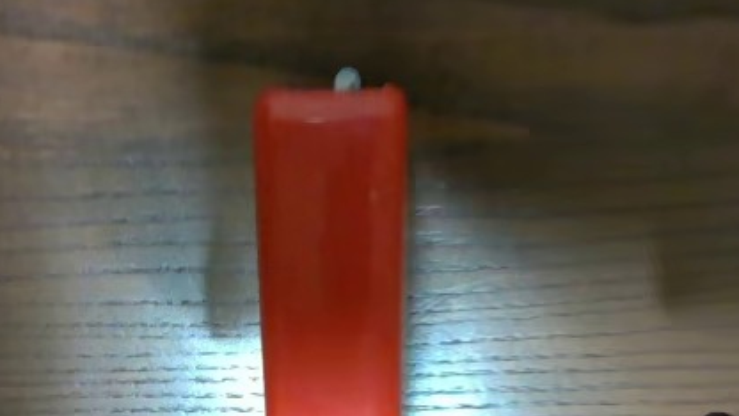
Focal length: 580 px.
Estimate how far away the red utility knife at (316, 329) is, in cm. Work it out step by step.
Real span ≈ 2.1 cm
Endpoints: (262, 329), (402, 329)
Span in pixels = 402 - 262 = 140 px
Depth = focal length · real span / span in pixels = 580 · 2.1 / 140 = 8.7 cm
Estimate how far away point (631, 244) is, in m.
0.12
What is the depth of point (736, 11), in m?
0.10
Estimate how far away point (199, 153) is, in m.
0.11
